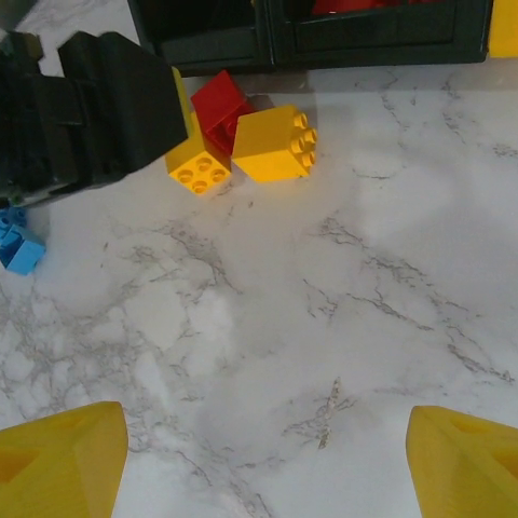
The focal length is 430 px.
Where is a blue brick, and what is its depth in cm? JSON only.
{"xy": [21, 250], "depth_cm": 35.9}
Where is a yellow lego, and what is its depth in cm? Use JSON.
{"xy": [275, 139], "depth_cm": 24.7}
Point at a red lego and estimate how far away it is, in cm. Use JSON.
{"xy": [219, 101], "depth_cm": 28.1}
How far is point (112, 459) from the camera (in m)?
0.087
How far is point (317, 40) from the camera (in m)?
0.247
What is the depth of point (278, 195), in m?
0.273
